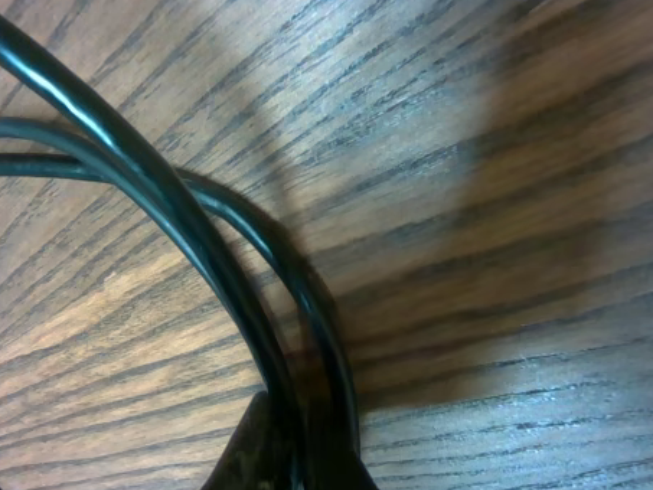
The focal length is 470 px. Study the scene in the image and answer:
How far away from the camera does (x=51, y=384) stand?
0.13 meters

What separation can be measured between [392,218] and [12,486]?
169 mm

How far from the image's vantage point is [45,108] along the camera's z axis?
9.2cm

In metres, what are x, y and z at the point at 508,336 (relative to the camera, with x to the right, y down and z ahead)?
(0.031, 0.016, 0.081)

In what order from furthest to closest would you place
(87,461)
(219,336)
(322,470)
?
(87,461) > (219,336) > (322,470)

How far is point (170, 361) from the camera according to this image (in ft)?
0.36

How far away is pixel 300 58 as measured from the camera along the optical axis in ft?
0.24

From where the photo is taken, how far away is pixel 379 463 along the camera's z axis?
101 millimetres

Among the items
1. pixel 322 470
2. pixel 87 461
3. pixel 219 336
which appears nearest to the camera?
pixel 322 470

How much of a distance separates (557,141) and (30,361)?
5.39 inches

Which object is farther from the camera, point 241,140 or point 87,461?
point 87,461

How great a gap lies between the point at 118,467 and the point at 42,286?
0.06 metres

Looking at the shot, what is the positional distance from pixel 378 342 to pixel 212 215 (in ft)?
0.13

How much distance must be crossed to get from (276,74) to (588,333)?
6.6 centimetres

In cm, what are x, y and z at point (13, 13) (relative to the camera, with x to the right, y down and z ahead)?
(-6.0, -4.4, 8.6)

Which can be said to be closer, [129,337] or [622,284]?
[622,284]

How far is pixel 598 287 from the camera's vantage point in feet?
0.24

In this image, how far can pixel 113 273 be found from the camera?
103 mm

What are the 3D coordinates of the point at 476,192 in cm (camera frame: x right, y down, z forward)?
(2.3, -0.8, 7.4)

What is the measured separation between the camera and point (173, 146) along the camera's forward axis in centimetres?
8.7

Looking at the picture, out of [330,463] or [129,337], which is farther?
[129,337]

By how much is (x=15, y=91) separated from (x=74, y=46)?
0.064 ft

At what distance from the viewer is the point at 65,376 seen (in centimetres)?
12.3
